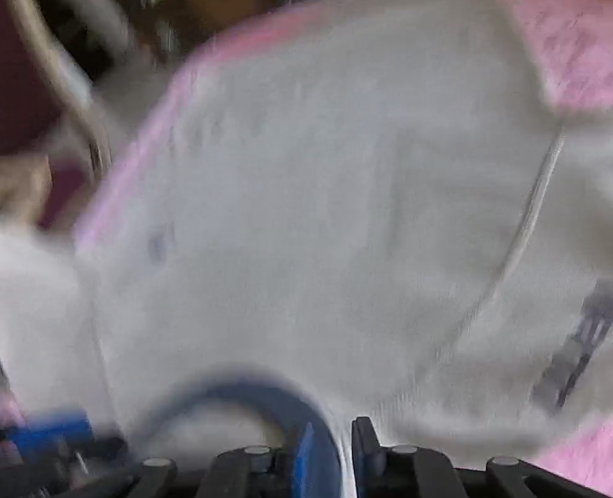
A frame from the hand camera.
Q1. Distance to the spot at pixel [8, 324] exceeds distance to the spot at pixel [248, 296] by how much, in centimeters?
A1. 10.2

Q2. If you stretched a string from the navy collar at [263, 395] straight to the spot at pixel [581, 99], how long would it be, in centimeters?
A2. 28.2

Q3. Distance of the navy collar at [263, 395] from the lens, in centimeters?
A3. 22.2

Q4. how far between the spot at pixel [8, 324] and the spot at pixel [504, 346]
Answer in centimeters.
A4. 43.1

